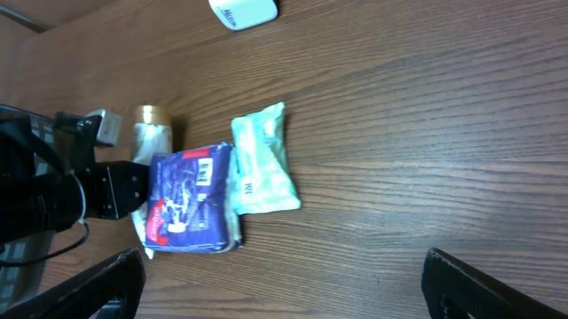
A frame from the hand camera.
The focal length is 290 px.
How far to the left or right of where the gripper is pointing is the mint-green packet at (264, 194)? (Unit: inches) Format: JSON Positive means right.
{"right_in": -0.8}
20 inches forward along the gripper axis — would that still leave it short of the purple pack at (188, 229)? Format: JSON
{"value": false}
Looking at the fingertips, which is closer: the white squeeze tube at (153, 127) or the small barcode at (206, 162)? Format: JSON
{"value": "small barcode"}
How far left/right must the TCP travel to sit in line with the purple pack? (Unit: inches) Format: JSON Count right as positive.
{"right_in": -4.3}
How much approach distance remains between the fingertips and the mint-green packet? (Unit: inches) Format: JSON
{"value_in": 8.5}
